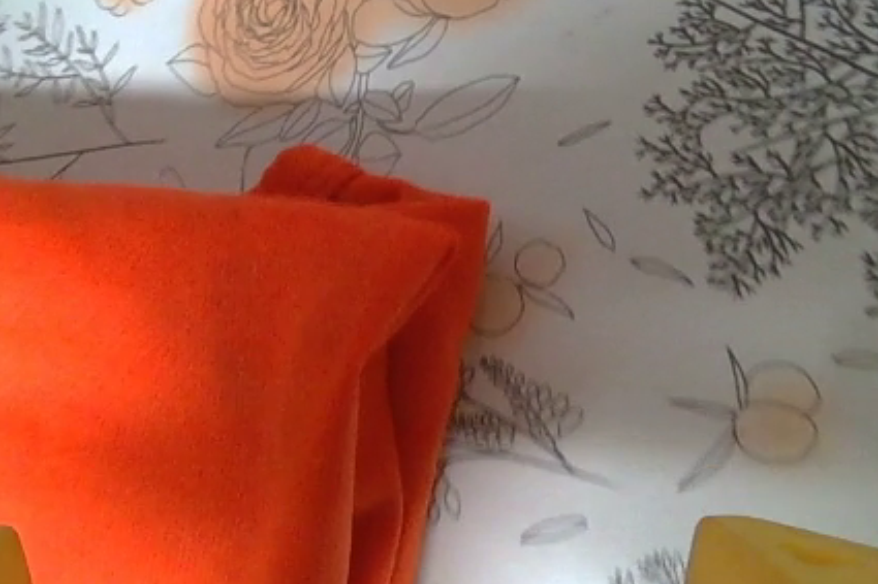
Please estimate how far the flowered table cover near 670,7 lies ahead of the gripper tips along its pointing axis. Reply in plain English. Approx. 7.0 cm.
Find the left/right offset of the flowered table cover near 670,7 relative to the tips of the gripper. Reply in plain English. Maybe 5.3 cm to the right.
Move the end effector until it points at the cloth near 184,386 — how far in each direction, sideways and vertical? Reply in plain English. 2.6 cm to the left and 0.1 cm up, then it's aligned.
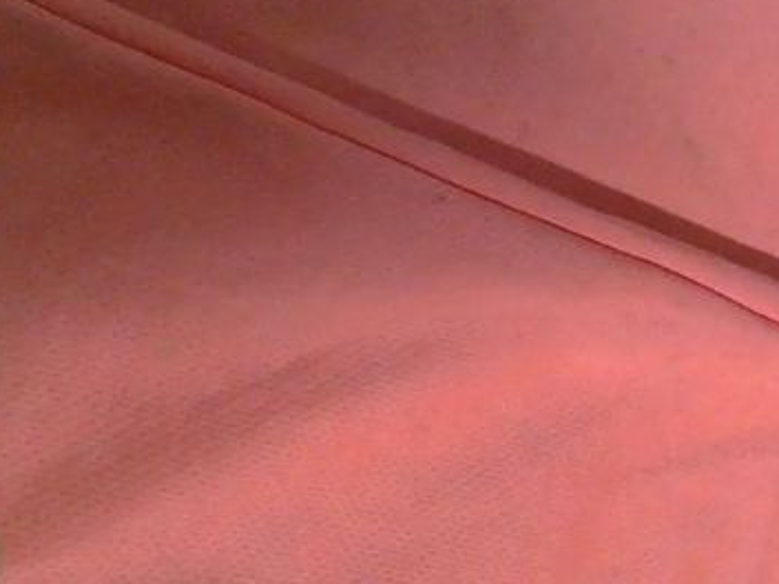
Please estimate how far the orange cloth near 412,142 lies ahead of the gripper tips along its pointing axis. Reply in plain English. Approx. 7.3 cm.
Move the end effector until it points at the orange cloth near 412,142 — how far in each direction, sideways and vertical? Reply in plain English. 0.0 cm to the left and 1.4 cm up, then it's aligned.
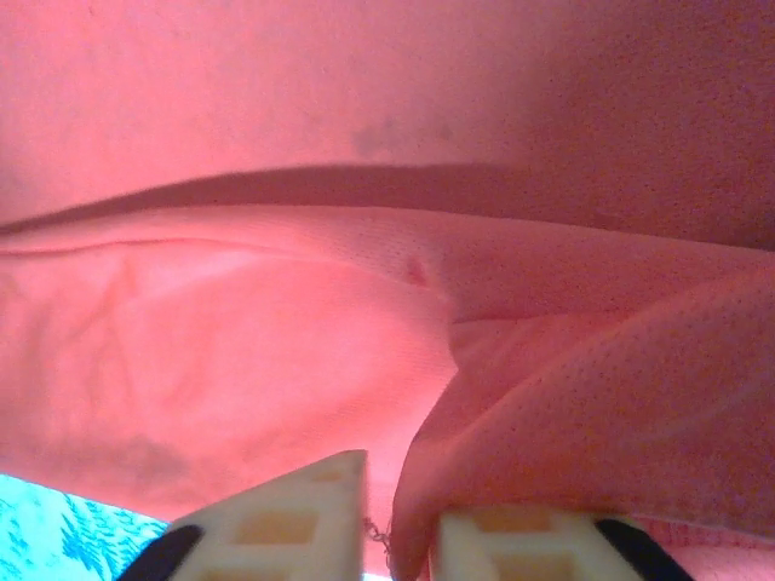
Please estimate how far the cloth near 537,321 lies ahead of the gripper tips along its pointing axis. Reply in plain English. Approx. 1.3 cm.
Move the end effector until it points at the cloth near 537,321 — how far in each direction, sideways and vertical? Reply in plain English. 2.8 cm to the right and 2.6 cm up, then it's aligned.
